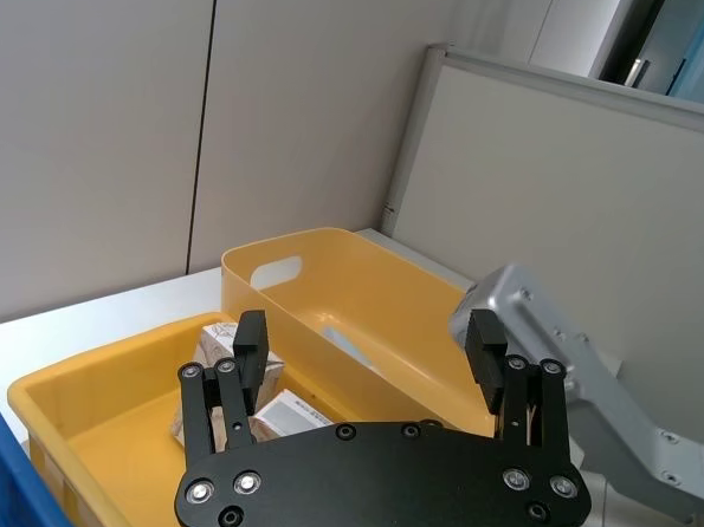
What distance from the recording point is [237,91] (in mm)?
502

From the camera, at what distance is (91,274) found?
0.49m

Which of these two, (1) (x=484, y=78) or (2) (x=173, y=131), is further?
(1) (x=484, y=78)

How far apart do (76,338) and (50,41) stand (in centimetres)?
25.7

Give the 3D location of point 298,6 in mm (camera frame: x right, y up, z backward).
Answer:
(-58, 279, -503)

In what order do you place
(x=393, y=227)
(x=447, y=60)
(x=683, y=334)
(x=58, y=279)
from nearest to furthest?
(x=58, y=279) < (x=683, y=334) < (x=447, y=60) < (x=393, y=227)

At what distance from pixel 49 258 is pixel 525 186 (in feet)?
1.94

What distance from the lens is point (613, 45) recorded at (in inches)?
44.34

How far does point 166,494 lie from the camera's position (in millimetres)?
332

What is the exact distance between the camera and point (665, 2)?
1146 millimetres

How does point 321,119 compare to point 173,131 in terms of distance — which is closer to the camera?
point 173,131

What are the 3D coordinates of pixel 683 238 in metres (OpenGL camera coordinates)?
(0.406, 0.031, -0.565)

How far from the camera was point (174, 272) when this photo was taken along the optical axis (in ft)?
1.88

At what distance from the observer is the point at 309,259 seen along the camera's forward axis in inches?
20.87

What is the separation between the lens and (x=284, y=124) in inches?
22.57

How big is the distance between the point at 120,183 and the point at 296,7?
264mm

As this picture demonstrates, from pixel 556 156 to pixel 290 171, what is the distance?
360mm

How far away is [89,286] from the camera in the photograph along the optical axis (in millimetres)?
491

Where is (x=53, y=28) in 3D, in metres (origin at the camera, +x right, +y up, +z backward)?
(-0.228, 0.179, -0.353)

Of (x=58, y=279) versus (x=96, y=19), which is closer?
(x=96, y=19)

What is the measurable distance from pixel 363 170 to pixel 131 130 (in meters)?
0.38

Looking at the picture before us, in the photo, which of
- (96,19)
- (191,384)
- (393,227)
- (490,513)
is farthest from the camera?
(393,227)

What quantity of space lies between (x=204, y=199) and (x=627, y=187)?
525 mm
